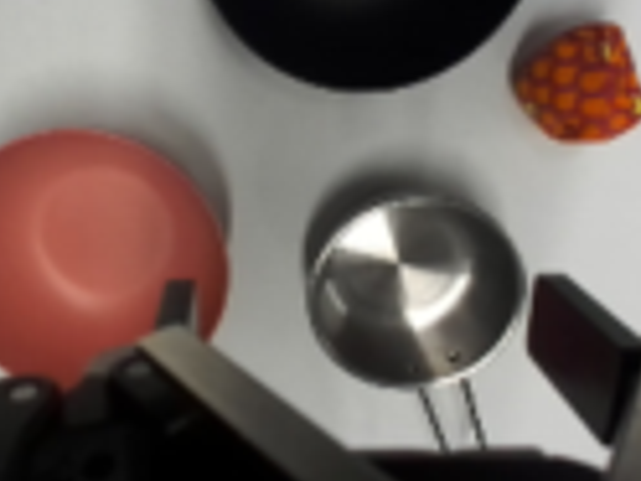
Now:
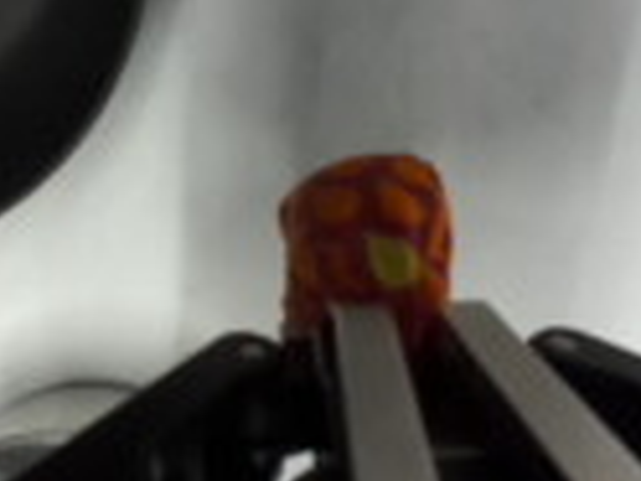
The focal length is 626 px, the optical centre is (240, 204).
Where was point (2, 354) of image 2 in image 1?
[351, 167]
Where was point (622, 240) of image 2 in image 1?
out of view
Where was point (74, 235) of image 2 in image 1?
[405, 97]
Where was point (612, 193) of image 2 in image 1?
out of view
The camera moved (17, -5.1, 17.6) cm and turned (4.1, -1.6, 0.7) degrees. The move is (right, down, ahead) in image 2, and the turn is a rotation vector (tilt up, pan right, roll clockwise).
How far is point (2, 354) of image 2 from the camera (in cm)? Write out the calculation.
Match in image 1: (351, 167)
Lens distortion: small
With the camera's turn undone = (351, 167) rotated by (-4.1, 1.6, -0.7) degrees = (369, 210)
Parallax in x = 369 - 2 = 367 px
Pixels from centre = 369 - 240 = 129 px
Depth = (focal length * move right - pixels from centre * move ahead) / parallax = (626 * 17 - 129 * 17.6) / 367 = (10642 - 2270.4) / 367 = 8371.6 / 367 = 22.8 cm
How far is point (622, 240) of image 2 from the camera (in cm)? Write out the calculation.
Match in image 1: out of view, so can't triangulate
Depth by eye ~ 20.7 cm
